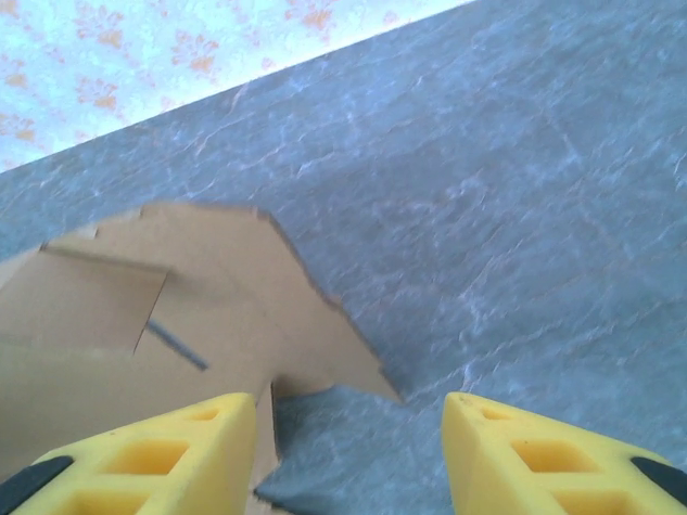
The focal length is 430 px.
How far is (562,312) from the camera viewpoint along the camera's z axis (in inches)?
9.14

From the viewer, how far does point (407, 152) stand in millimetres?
330

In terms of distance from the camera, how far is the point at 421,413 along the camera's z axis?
0.23 m

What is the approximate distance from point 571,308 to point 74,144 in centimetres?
60.4

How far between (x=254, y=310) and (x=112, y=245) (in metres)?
0.07

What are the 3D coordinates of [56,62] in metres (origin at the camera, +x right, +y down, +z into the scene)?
(-0.322, -0.220, 0.473)

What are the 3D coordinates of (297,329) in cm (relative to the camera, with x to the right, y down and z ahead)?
(-2.3, 3.6, 21.3)

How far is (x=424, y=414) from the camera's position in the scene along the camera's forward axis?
23.4cm

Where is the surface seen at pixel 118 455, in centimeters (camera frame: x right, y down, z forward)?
(-3.6, 3.2, 6.8)

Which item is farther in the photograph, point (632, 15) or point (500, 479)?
point (632, 15)

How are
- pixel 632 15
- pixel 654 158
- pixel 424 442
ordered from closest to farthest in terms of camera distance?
pixel 424 442 < pixel 654 158 < pixel 632 15

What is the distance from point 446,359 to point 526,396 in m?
0.05

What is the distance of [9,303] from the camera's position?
15.3cm

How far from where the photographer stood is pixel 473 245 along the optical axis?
10.70 inches

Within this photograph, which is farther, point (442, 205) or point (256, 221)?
point (442, 205)

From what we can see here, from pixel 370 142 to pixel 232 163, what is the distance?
0.14m

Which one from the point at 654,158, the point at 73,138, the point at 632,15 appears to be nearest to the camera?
the point at 654,158

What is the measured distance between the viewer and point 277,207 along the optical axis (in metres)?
0.35

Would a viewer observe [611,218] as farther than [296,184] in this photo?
No

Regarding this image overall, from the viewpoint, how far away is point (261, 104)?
43.4cm

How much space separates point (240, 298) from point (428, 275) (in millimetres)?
128

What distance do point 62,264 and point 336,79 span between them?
31.5 centimetres

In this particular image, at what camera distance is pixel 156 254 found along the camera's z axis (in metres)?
0.17
